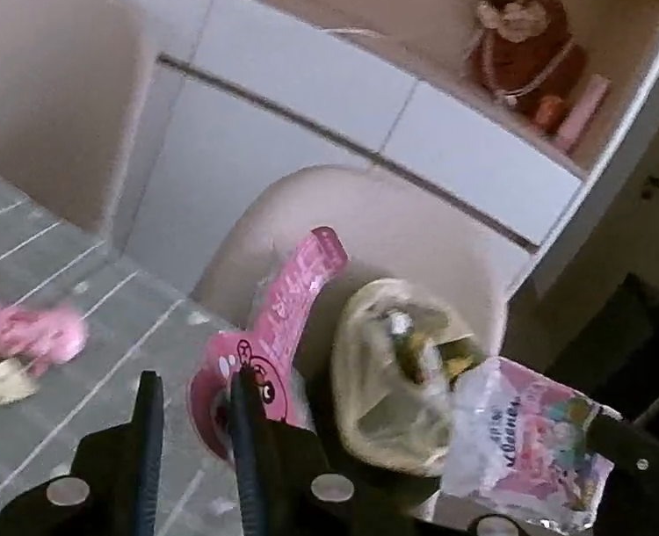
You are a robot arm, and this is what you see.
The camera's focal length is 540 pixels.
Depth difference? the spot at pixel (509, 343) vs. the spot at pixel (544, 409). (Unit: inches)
86.0 inches

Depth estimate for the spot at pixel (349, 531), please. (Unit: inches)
2.8 inches

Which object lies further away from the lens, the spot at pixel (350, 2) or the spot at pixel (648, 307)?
the spot at pixel (648, 307)

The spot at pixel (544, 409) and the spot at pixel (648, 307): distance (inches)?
71.1 inches

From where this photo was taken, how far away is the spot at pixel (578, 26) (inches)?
44.8 inches

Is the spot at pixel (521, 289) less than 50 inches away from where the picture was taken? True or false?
false

